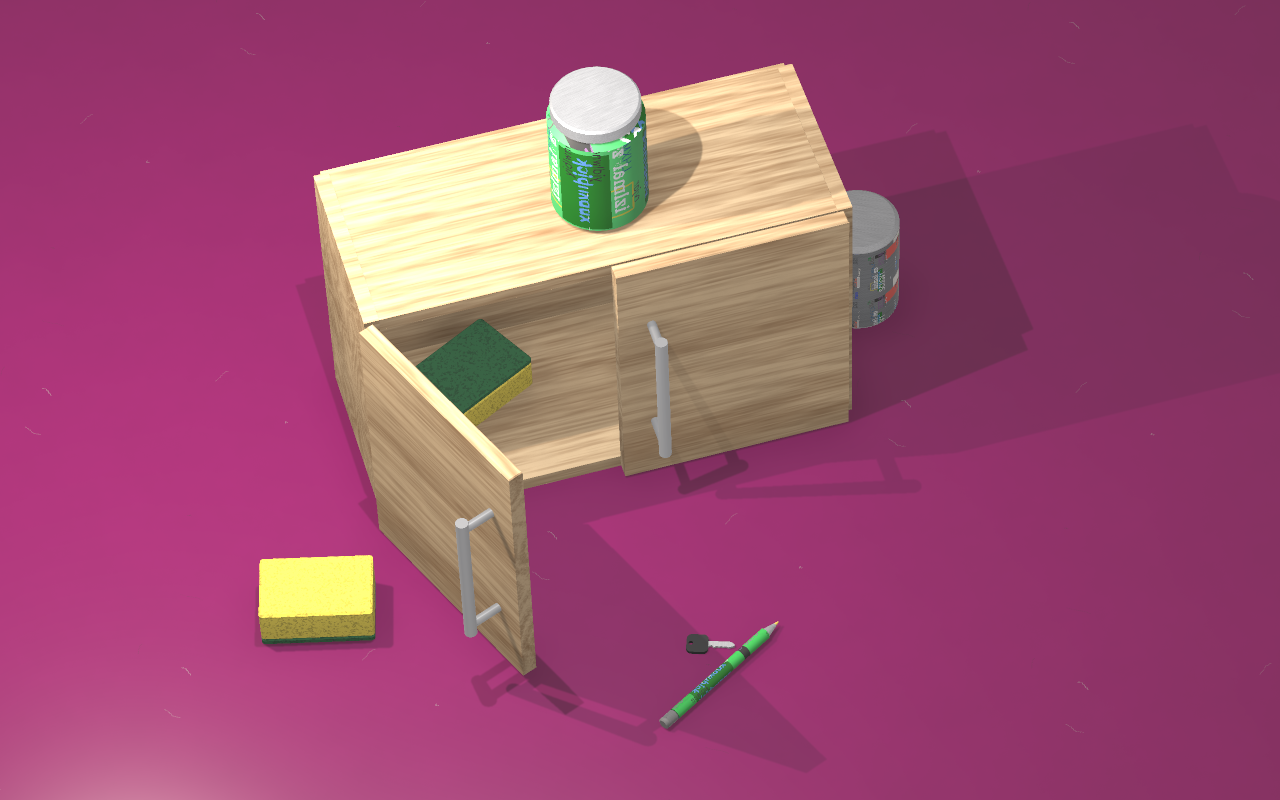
<question>How far from the camera would you say the pen at pixel x=717, y=676 is?</question>
<answer>4.69 metres</answer>
<question>Distance of the sponge at pixel x=317, y=599 from the lens?</question>
<answer>4.72 metres</answer>
<question>what depth is the spot at x=239, y=464 at</question>
<answer>4.87 metres</answer>
<question>Measure the pen at pixel x=717, y=676 to the sponge at pixel x=317, y=599, straight line.</question>
<answer>0.35 metres</answer>
<question>From the camera, how far is the spot at x=582, y=514?</question>
<answer>4.82 metres</answer>
<question>What's the distance to the spot at x=790, y=298 from the camera position?</question>
<answer>4.72 metres</answer>
<question>distance from camera to the spot at x=1088, y=565?</question>
<answer>4.77 metres</answer>
<question>Give me the range from the camera to the spot at x=823, y=174.</question>
<answer>4.70 metres</answer>
